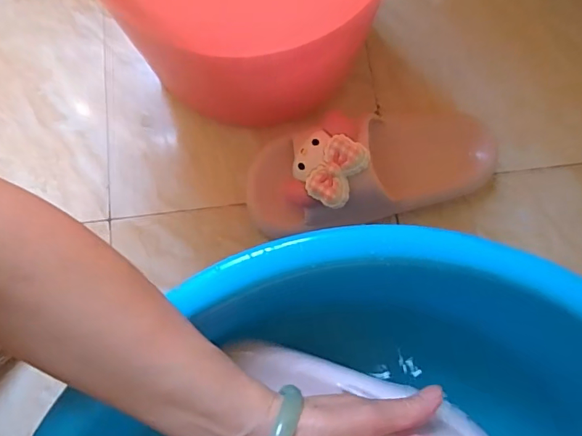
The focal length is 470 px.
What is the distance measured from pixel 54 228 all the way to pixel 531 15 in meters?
0.570

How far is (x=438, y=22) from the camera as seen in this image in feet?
1.823

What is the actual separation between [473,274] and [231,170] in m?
0.280

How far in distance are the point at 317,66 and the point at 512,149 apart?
249 mm

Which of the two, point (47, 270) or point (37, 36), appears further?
point (37, 36)

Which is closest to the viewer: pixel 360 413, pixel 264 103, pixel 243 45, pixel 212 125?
pixel 360 413

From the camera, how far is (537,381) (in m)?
0.392

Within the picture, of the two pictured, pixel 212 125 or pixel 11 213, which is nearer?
pixel 11 213

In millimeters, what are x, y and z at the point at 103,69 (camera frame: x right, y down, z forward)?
(-213, -169, 537)

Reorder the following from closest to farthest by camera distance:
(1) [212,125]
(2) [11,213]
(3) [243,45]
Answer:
(2) [11,213] → (3) [243,45] → (1) [212,125]

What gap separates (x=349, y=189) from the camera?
1.379 feet

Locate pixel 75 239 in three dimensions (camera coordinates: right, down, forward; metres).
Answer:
(-0.113, 0.011, 0.248)

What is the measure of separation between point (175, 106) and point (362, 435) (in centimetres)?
38.8

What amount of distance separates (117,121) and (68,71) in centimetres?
8.4

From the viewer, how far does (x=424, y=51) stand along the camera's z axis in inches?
21.58

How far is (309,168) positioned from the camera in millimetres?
414

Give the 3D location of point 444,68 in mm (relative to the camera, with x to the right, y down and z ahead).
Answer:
(178, -173, 545)

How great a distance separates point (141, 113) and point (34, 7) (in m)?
0.192

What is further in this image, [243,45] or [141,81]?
[141,81]

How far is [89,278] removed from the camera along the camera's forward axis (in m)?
0.242

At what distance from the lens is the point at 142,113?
0.528 m

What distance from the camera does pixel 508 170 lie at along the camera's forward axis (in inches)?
19.78

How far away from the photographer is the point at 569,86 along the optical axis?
1.750 feet
